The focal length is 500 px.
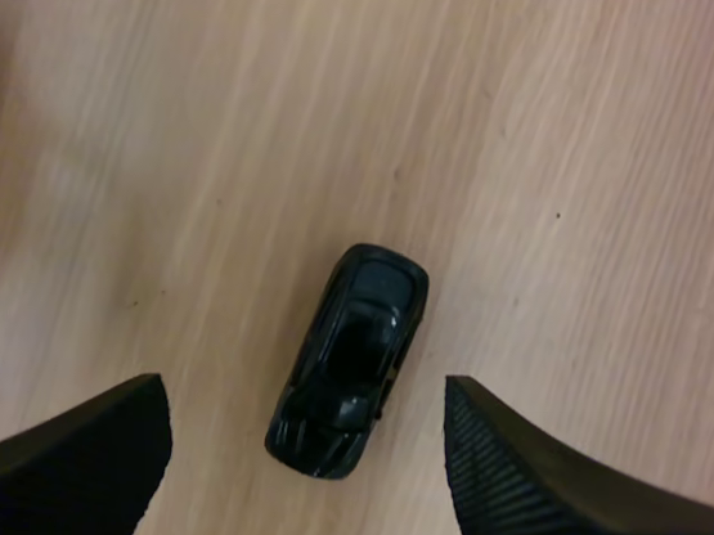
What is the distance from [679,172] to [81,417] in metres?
0.177

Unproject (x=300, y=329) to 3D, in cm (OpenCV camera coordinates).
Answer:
(-1.7, 1.9, 15.2)

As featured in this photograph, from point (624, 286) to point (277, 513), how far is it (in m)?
0.130

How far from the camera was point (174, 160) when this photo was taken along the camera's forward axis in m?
0.148

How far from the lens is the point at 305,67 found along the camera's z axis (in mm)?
150

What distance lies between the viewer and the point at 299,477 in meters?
0.153

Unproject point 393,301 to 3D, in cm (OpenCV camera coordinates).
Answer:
(1.0, 0.9, 13.4)

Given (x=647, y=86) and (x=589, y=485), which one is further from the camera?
(x=647, y=86)

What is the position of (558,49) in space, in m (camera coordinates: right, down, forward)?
(0.064, -0.069, 0.154)

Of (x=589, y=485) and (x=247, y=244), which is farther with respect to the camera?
(x=247, y=244)

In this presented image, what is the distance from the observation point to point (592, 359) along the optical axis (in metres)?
0.158

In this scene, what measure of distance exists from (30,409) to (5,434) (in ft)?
0.033

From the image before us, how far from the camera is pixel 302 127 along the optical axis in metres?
0.150

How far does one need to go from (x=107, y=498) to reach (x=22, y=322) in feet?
0.270

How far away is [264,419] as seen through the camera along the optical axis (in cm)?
15.2

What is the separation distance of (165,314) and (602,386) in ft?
0.455

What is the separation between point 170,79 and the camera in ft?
0.483

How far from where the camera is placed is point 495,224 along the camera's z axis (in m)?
0.155

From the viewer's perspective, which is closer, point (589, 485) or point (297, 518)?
point (589, 485)

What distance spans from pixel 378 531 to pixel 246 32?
158mm

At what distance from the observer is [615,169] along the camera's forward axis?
0.513 ft
